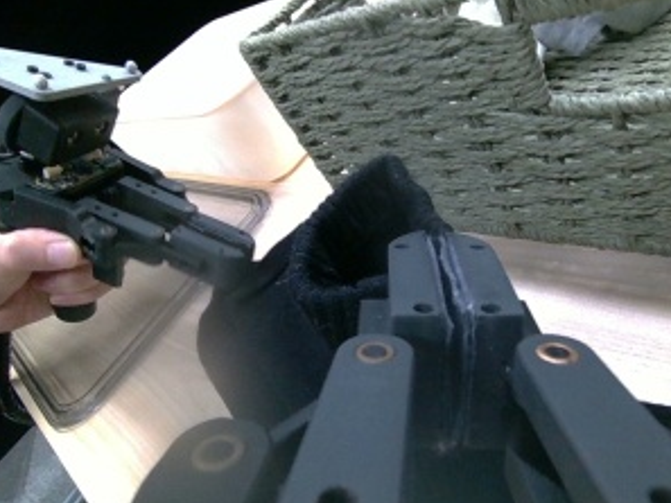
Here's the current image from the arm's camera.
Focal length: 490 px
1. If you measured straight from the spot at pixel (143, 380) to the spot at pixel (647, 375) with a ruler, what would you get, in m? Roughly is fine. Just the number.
0.27
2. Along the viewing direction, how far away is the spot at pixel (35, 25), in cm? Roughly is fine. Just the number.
122
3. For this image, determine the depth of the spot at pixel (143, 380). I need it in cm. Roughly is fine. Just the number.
31
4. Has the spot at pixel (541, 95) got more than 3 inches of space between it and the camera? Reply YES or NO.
YES.
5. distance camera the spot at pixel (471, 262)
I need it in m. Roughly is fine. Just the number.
0.10
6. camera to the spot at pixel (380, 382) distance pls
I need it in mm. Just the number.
65
